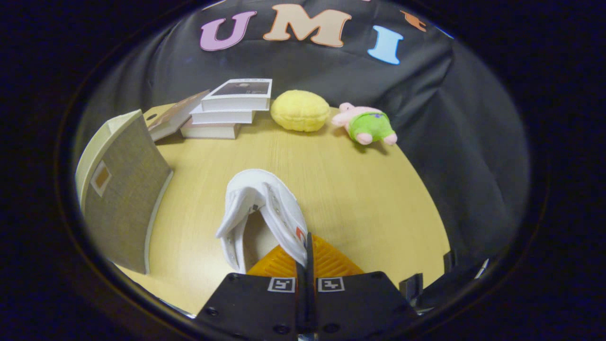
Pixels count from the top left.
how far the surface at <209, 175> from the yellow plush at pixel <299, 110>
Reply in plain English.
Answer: Roughly 26.2 cm.
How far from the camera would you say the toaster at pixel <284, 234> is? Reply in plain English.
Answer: The camera can't see the toaster from here.
